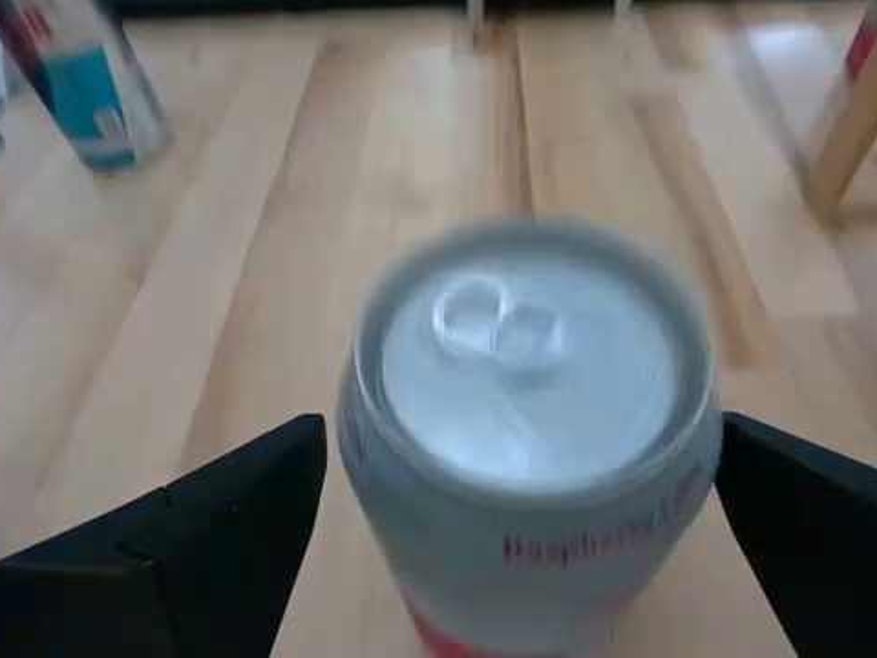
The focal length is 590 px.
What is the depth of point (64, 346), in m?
0.253
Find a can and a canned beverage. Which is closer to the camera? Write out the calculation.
Can: pixel (64, 39), depth: about 27.7 cm
Canned beverage: pixel (532, 417), depth: about 8.1 cm
Compare the depths: 8.1 < 27.7
Closer: canned beverage
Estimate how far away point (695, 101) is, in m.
0.356
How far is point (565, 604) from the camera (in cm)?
8.3
